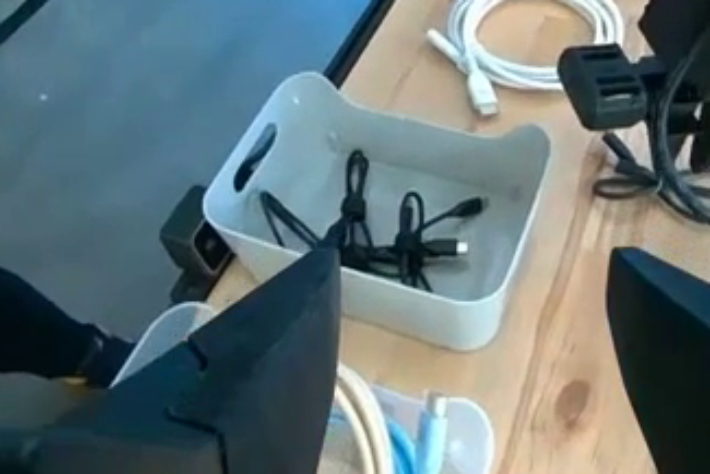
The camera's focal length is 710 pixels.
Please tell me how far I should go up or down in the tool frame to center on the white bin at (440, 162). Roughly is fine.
down 13 cm
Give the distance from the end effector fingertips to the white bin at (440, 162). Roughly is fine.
~41 cm
